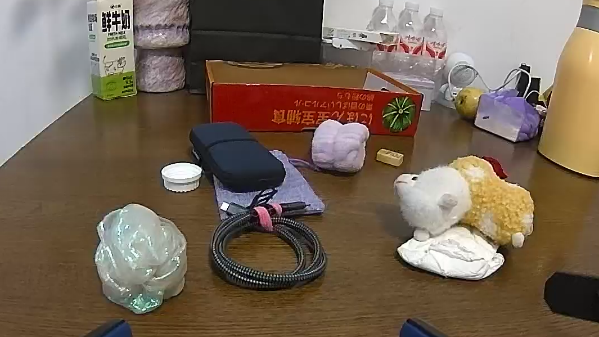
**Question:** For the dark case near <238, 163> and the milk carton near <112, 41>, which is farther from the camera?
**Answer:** The milk carton lies farther out.

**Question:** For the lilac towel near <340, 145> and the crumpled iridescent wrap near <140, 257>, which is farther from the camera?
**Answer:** The lilac towel lies farther out.

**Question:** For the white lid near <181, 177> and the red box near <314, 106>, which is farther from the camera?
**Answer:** The red box lies farther out.

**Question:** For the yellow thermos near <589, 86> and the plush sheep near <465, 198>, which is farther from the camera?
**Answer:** The yellow thermos lies farther out.

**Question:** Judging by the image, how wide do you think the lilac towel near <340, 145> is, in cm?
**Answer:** It's about 6.2 cm across.

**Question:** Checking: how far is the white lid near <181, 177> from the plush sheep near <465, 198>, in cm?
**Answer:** Around 27.0 cm.

